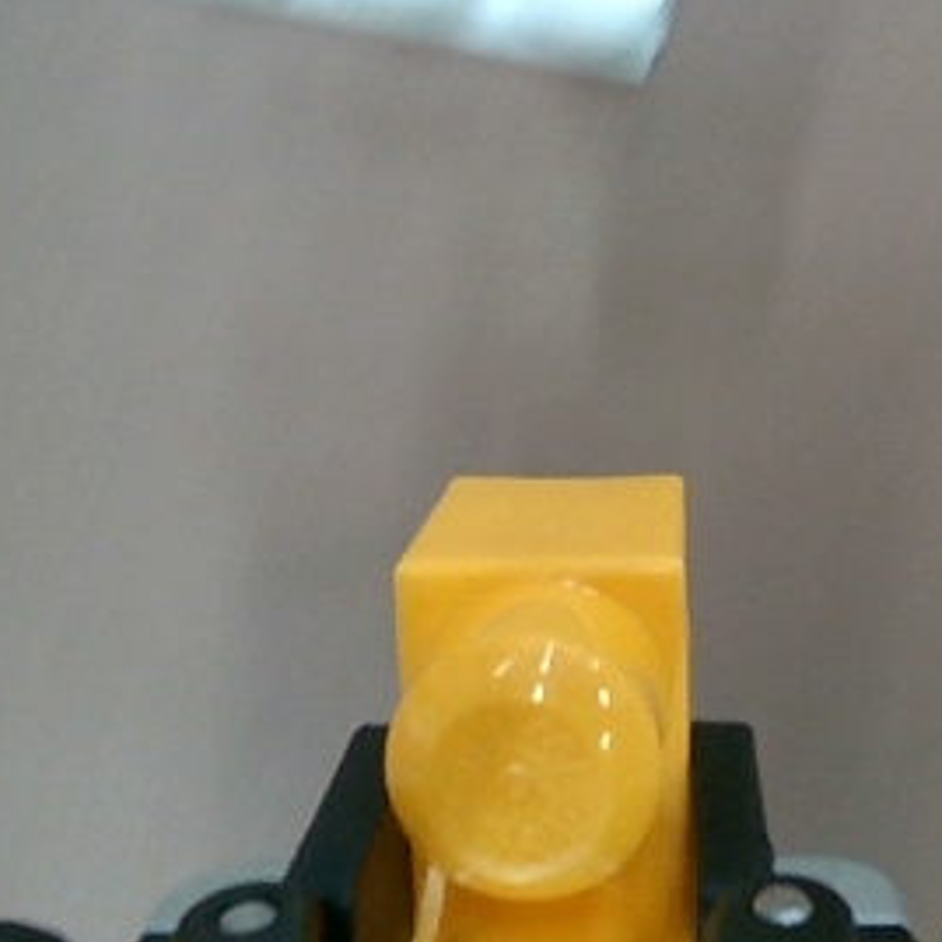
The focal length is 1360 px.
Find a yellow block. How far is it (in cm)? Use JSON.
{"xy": [537, 747], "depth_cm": 12.5}
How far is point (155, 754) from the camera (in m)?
0.261
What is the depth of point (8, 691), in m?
0.255
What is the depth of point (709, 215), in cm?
25.9
